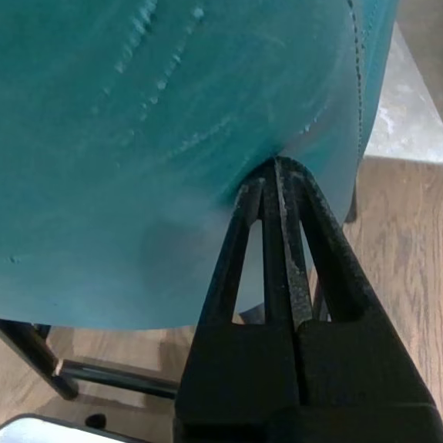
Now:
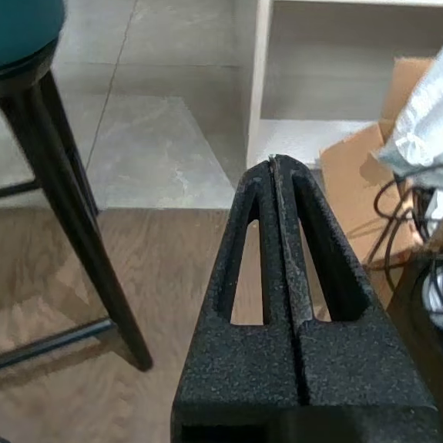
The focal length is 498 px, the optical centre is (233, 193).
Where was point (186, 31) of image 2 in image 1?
out of view
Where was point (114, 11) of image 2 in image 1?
out of view
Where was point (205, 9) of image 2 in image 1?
out of view
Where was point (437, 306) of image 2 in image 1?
out of view
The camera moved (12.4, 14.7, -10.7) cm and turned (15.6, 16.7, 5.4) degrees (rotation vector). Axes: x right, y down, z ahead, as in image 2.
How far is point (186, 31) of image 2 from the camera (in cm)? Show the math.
In image 1: out of view, so can't triangulate
Estimated depth: about 163.5 cm
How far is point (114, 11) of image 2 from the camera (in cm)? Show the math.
In image 1: out of view, so can't triangulate
Estimated depth: about 171.2 cm
